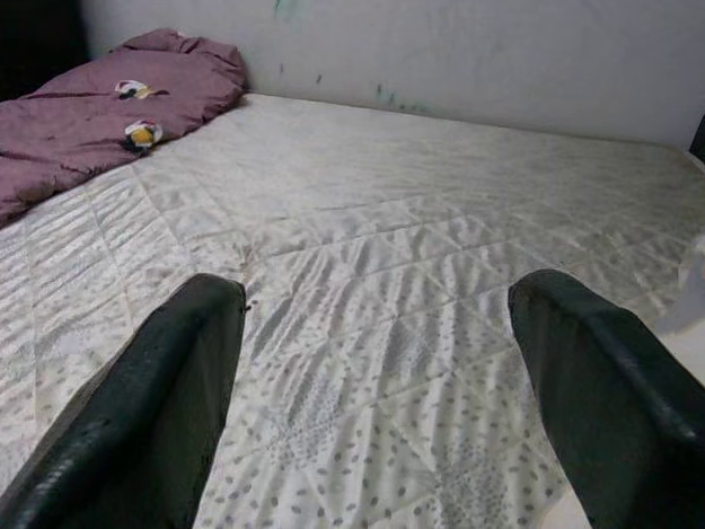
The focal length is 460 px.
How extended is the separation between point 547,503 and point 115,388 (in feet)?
1.35

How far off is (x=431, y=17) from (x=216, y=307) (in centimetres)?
130.8

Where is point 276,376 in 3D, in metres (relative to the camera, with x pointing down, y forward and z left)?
(0.114, 0.470, 0.078)

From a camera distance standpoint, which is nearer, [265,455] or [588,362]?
[588,362]

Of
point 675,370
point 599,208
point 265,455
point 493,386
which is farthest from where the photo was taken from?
point 599,208

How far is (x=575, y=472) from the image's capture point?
0.08m

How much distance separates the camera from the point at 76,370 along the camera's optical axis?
18.19 inches

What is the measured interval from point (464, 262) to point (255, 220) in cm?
33.3

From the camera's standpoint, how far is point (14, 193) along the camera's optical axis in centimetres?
70.8

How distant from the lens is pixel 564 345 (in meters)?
0.08

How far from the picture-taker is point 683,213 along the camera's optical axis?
86.7cm

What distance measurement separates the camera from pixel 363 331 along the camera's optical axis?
0.54 meters

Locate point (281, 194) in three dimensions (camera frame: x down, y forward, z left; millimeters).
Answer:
(-125, 824, 129)

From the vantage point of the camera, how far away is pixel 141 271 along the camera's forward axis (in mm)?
609

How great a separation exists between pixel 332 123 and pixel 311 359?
83.9 cm

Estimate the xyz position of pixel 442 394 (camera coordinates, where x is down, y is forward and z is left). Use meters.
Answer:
(0.131, 0.466, -0.090)

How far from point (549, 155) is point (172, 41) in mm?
1096

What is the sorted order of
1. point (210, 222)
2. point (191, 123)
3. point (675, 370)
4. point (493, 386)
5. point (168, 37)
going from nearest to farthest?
point (675, 370), point (493, 386), point (210, 222), point (191, 123), point (168, 37)

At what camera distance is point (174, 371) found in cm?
6.4

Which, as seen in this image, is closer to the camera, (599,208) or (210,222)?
(210,222)

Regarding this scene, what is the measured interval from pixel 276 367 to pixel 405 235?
336 mm

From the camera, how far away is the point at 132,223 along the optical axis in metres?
0.71

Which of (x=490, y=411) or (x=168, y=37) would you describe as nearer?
(x=490, y=411)
